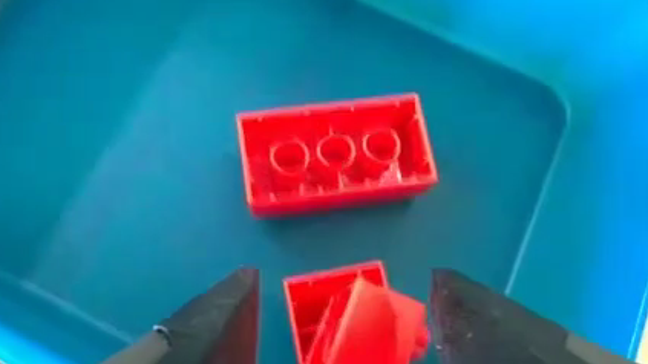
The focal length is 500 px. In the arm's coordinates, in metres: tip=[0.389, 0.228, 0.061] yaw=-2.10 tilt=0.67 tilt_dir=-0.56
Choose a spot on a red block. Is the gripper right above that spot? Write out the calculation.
Red block: pixel (360, 343)
Going straight down, the gripper lands at: (345, 305)
Error right in the picture ~ 0.003 m
Error up in the picture ~ -0.010 m
Picture right, in the arm's axes = (cos(yaw), sin(yaw)) = (cos(-2.10), sin(-2.10)) = (-0.505, -0.863)
Picture up, in the arm's axes = (-sin(yaw), cos(yaw)) = (0.863, -0.505)
Move = error right * picture right + error up * picture up = 0.003 * (-0.505, -0.863) + (-0.010) * (0.863, -0.505) = (-0.010, 0.002) m
Target = tip + move = (0.389, 0.228) + (-0.010, 0.002) = (0.379, 0.230) m
Distance to move = sqrt((-0.010)**2 + 0.002**2) = 0.010 m
Lined up (within 0.02 m)? 0.010 < 0.02, so yes
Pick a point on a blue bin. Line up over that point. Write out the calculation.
Blue bin: pixel (14, 170)
Going straight down, the gripper lands at: (345, 305)
Error right in the picture ~ -0.121 m
Error up in the picture ~ 0.057 m
Picture right, in the arm's axes = (cos(yaw), sin(yaw)) = (cos(-2.10), sin(-2.10)) = (-0.505, -0.863)
Picture up, in the arm's axes = (-sin(yaw), cos(yaw)) = (0.863, -0.505)
Move = error right * picture right + error up * picture up = -0.121 * (-0.505, -0.863) + 0.057 * (0.863, -0.505) = (0.110, 0.076) m
Target = tip + move = (0.389, 0.228) + (0.110, 0.076) = (0.499, 0.304) m
Distance to move = sqrt(0.110**2 + 0.076**2) = 0.134 m
Lined up already (within 0.02 m)? 0.134 >= 0.02, so no
